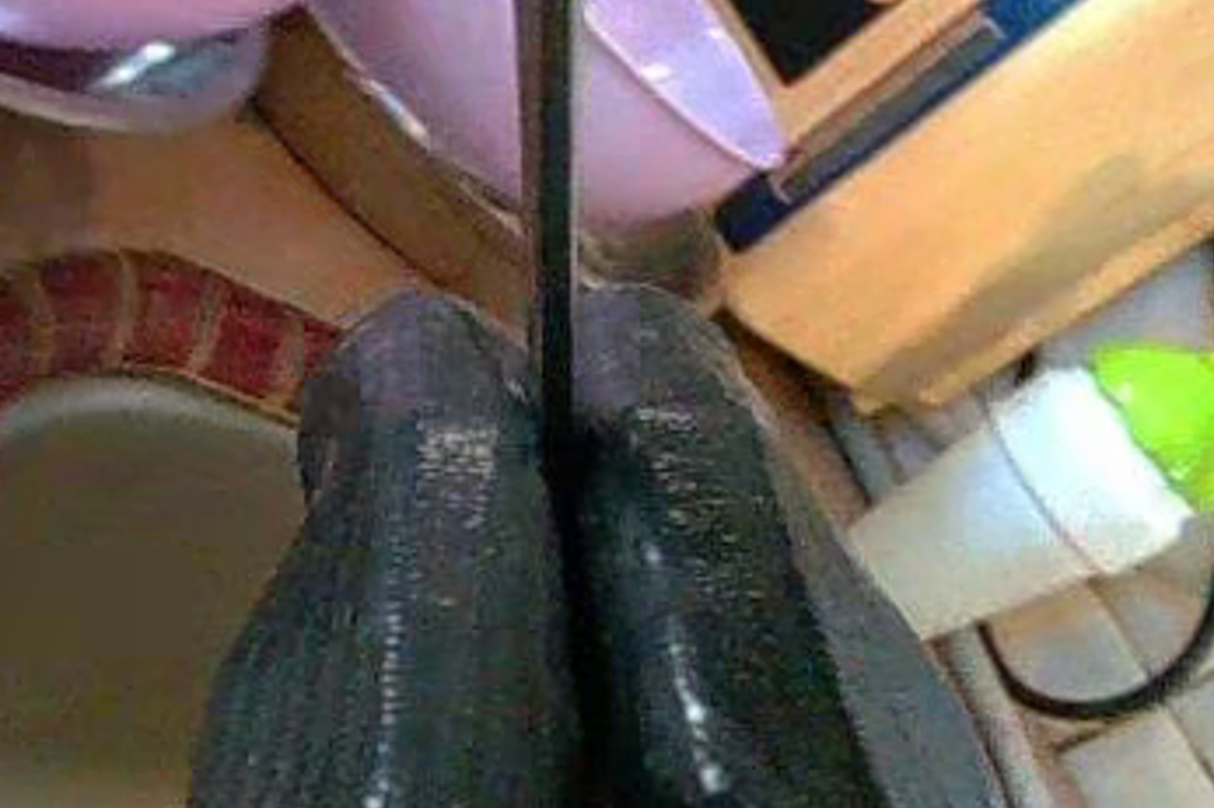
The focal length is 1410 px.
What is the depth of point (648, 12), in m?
0.363
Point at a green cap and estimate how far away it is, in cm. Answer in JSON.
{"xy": [1191, 407], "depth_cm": 34.4}
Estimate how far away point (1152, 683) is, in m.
0.393
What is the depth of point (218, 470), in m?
0.246
